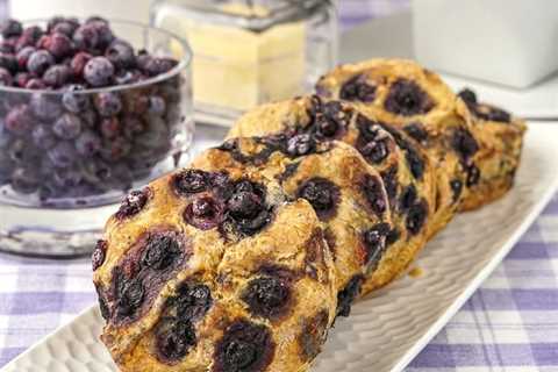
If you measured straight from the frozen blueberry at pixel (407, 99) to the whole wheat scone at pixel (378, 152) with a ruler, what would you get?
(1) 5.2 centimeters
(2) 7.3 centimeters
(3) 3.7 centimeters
(1)
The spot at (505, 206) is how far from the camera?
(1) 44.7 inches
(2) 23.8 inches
(2)
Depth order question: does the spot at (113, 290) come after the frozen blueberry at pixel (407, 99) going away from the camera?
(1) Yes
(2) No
(2)
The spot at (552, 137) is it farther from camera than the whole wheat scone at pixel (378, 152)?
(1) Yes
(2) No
(1)
